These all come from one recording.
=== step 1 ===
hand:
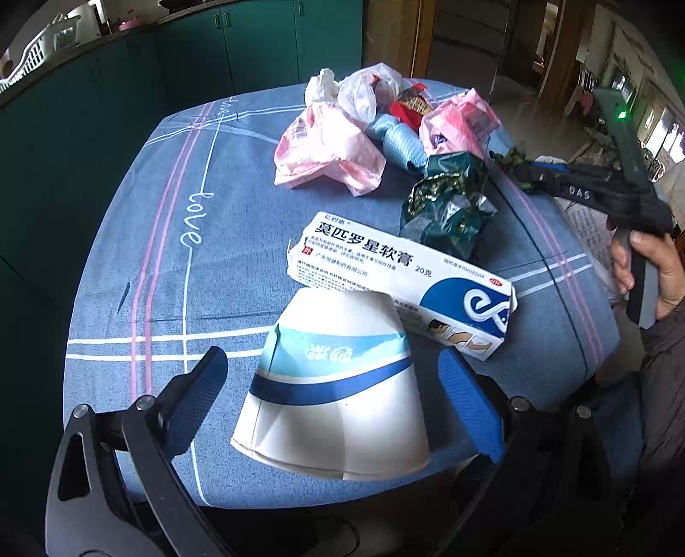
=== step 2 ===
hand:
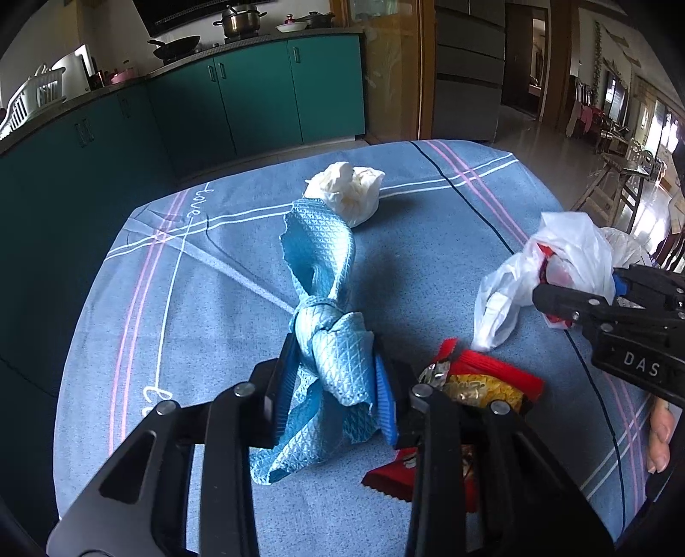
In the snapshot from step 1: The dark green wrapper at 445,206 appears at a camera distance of 6 inches.
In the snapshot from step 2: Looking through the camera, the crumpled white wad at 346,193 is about 7 inches away.
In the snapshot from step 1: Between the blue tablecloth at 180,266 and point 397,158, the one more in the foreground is the blue tablecloth at 180,266.
